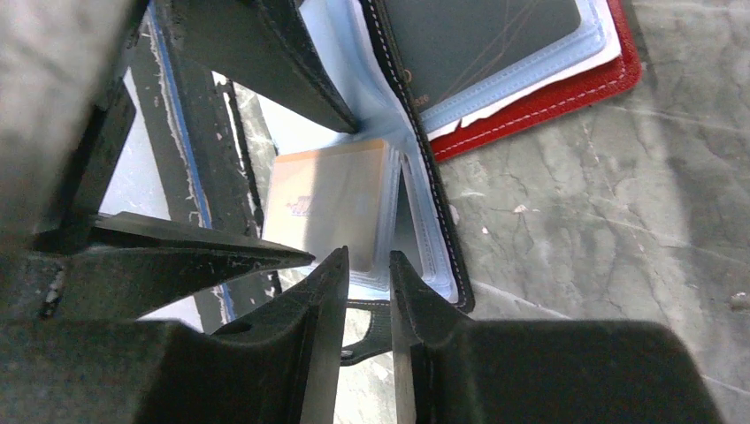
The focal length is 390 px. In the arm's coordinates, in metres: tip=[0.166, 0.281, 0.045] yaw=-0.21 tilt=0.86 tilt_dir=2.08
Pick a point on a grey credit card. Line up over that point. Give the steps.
Grey credit card: pixel (462, 39)
Spot straight below the gripper: (367, 258)
Error right in the image ≈ 0.024 m
Error up in the image ≈ 0.080 m
Image right, in the arm's axes = (cos(yaw), sin(yaw)) = (cos(-0.21), sin(-0.21)) = (0.978, -0.208)
Image up, in the arm's axes = (-sin(yaw), cos(yaw)) = (0.208, 0.978)
Move = error right · image right + error up · image up = 0.024 · (0.978, -0.208) + 0.080 · (0.208, 0.978) = (0.040, 0.073) m
Target = tip + move = (0.166, 0.281) + (0.040, 0.073) = (0.206, 0.354) m
Length of the move = √(0.040² + 0.073²) = 0.083 m
Lined up before moving (within 0.02 m)? 0.083 ≥ 0.02, so no
